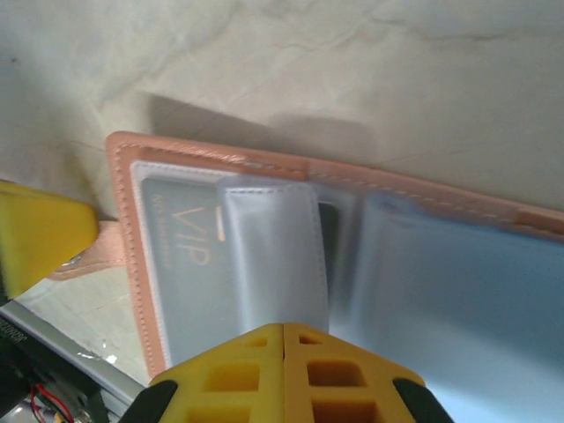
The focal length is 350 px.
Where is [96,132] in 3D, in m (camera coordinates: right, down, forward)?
(-0.064, -0.028, 0.121)

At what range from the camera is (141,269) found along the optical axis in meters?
0.12

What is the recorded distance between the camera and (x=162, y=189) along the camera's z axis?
10.0 centimetres

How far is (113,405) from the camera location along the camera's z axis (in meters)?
0.25

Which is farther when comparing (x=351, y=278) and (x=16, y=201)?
(x=16, y=201)

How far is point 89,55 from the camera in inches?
4.19

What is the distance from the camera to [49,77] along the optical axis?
120 mm

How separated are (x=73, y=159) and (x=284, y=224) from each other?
10.3cm

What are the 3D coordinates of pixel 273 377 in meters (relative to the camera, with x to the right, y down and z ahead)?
(-0.001, 0.031, 0.064)

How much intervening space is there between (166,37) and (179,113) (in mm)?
20

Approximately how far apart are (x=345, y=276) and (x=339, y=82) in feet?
0.15

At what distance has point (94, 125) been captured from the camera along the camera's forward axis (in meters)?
0.12

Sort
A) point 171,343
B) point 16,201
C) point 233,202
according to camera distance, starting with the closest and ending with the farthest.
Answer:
1. point 233,202
2. point 16,201
3. point 171,343

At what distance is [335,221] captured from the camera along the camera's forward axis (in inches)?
3.16

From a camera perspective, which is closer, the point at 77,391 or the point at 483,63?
the point at 483,63

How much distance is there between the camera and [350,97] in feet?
0.24

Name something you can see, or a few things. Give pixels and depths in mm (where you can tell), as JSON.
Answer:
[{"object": "loose clear sleeve", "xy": [269, 256]}, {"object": "grey credit card marked VIP", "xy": [177, 251], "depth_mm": 107}]
